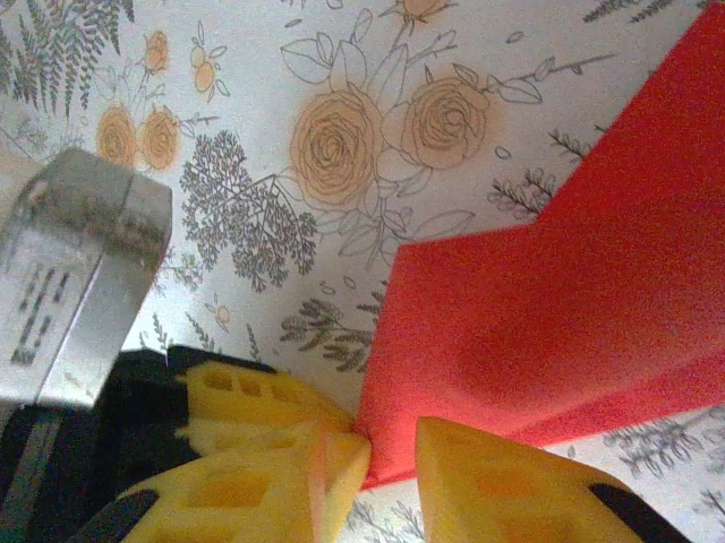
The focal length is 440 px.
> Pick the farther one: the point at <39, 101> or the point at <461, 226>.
The point at <39, 101>.
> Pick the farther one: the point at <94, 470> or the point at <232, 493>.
The point at <94, 470>.
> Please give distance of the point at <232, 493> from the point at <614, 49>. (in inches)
Around 4.9 inches.
